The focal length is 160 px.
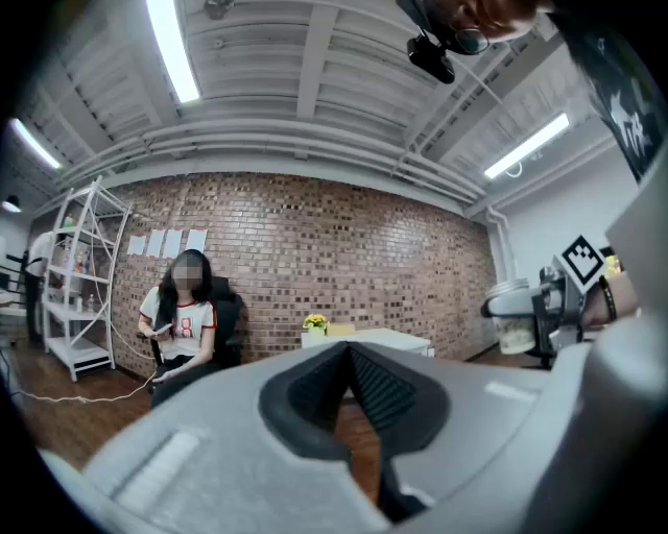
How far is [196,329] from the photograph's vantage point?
561mm

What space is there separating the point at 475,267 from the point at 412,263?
4.100 ft

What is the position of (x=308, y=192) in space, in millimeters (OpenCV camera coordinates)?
(-264, -685, 1405)

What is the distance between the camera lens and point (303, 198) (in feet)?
4.53

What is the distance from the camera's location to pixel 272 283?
1.18 metres

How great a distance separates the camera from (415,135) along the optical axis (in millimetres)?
1089

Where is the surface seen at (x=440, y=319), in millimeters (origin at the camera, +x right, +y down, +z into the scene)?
(1159, 618, 1491)

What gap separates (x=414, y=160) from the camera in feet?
4.23

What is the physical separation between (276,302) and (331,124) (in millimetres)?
1736

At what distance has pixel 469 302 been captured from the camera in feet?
5.45

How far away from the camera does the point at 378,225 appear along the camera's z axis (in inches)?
59.67

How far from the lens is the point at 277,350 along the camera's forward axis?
3.543 ft

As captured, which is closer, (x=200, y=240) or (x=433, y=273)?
(x=200, y=240)

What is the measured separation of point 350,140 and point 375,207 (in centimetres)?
73.2

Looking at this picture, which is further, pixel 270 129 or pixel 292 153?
pixel 292 153

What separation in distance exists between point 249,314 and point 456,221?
2.72 m

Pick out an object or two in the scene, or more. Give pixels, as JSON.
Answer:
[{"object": "cups", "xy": [515, 324]}]

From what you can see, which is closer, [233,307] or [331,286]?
[233,307]
